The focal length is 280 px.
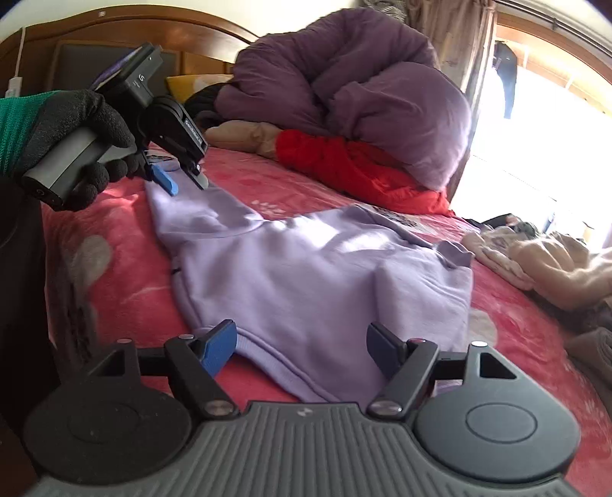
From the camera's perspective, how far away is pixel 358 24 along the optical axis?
0.682 meters

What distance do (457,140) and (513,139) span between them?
2.591 m

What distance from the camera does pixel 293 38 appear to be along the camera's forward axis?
2.426 feet

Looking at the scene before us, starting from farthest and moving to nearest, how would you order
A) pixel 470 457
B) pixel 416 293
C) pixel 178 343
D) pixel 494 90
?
pixel 494 90 > pixel 416 293 > pixel 178 343 > pixel 470 457

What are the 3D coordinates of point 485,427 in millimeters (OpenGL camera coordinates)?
(40, -36, -44)

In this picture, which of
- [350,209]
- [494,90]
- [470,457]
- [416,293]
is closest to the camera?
[470,457]

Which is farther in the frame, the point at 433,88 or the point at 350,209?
the point at 433,88

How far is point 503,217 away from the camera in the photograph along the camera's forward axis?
42.15 inches

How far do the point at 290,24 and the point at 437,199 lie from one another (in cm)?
145.5

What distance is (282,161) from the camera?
2.493 ft

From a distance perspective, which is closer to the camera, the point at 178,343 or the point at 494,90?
the point at 178,343

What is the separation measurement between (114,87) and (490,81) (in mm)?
2702

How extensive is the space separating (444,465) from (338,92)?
0.924 metres

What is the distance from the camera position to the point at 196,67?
1.044m

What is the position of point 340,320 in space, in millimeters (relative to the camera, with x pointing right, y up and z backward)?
(36, -54, -253)

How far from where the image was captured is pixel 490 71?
1.582 m

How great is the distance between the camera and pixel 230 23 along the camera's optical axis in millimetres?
1069

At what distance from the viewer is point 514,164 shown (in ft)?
7.922

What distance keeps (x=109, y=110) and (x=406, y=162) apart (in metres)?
0.710

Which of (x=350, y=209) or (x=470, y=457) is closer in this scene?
(x=470, y=457)

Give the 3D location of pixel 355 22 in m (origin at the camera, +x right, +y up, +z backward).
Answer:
(0.178, 0.777, -0.686)

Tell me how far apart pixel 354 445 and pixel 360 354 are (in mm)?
186

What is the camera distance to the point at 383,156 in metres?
0.732
